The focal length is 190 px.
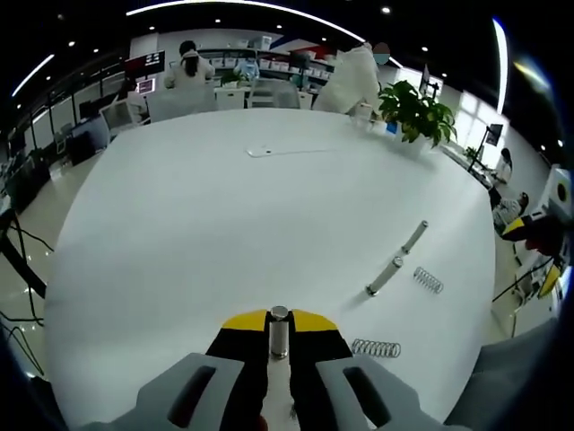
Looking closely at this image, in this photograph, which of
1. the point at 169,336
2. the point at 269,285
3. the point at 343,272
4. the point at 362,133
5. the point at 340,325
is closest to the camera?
the point at 169,336

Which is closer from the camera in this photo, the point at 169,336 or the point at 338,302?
the point at 169,336

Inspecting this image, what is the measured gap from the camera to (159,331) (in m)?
0.131

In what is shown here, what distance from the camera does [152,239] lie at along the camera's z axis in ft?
0.681

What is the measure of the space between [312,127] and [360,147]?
22.0 centimetres

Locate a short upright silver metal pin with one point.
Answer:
(279,335)

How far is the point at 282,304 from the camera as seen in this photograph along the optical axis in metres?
0.175

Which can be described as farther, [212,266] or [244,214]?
[244,214]

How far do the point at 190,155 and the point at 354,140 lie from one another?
57.3 cm

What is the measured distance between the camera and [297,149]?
1.525 feet

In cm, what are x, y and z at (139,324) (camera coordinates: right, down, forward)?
(-14.2, 10.0, 12.9)

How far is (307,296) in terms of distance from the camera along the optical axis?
7.25 inches

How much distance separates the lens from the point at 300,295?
0.185 m

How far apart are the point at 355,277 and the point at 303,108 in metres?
3.301

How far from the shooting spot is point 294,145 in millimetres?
491

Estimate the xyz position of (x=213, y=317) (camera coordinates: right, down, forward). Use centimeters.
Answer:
(-6.4, 8.8, 15.5)

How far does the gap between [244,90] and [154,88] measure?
4.812 ft

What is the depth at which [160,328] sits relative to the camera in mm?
134
